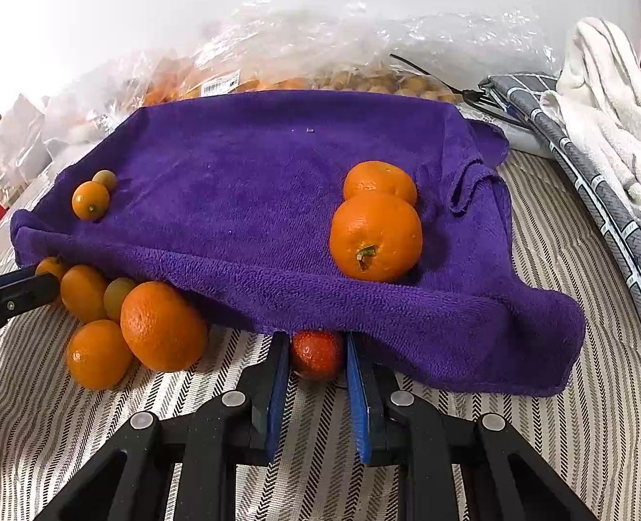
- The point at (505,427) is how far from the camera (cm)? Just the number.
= 6.1
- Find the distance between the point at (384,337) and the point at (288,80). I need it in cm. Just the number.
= 29.3
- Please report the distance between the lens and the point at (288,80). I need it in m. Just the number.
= 0.287
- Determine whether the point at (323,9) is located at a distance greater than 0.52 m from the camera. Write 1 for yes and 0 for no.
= 0
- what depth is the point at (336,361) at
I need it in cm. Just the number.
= 10.7
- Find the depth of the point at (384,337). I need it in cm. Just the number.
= 10.8
